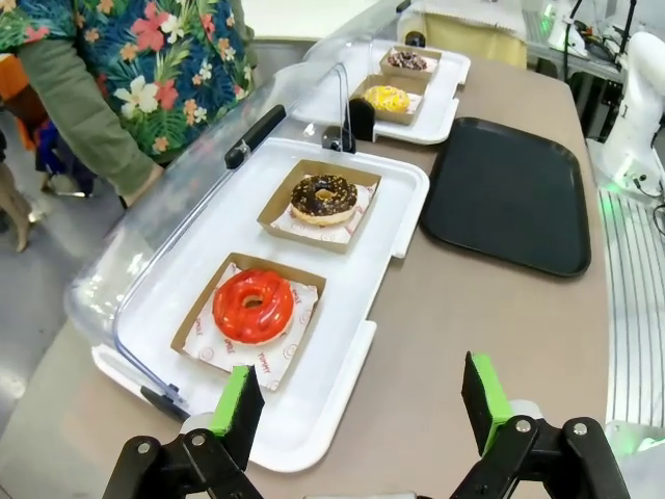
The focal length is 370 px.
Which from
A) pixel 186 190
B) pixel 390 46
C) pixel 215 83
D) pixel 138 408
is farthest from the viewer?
pixel 390 46

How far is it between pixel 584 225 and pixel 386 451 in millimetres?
450

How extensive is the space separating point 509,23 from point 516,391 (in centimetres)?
184.4

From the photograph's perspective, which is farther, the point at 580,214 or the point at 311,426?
the point at 580,214

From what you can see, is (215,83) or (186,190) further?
(215,83)

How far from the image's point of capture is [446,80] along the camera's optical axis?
30.88 inches

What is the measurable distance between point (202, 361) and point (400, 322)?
0.232m

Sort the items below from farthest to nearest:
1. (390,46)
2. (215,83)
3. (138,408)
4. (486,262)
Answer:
1. (390,46)
2. (215,83)
3. (486,262)
4. (138,408)

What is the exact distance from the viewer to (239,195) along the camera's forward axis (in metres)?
0.559

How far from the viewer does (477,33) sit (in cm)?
154.6

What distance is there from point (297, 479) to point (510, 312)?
1.019 ft

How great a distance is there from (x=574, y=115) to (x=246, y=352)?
0.872 meters

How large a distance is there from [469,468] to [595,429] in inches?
11.34

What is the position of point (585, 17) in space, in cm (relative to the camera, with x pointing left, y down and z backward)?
(-173.2, -177.6, -180.0)

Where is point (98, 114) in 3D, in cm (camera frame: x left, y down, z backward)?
(36.4, -23.2, -45.1)

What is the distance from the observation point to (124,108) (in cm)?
50.1

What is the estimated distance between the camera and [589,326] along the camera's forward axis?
0.406 m

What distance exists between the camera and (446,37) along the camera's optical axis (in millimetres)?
1621

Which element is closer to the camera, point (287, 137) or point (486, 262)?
point (486, 262)

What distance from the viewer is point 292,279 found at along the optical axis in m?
0.443

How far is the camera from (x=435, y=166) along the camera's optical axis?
582 mm

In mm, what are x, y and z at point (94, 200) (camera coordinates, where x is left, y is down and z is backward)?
(1547, -433, -1986)

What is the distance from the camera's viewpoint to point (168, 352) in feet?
1.330
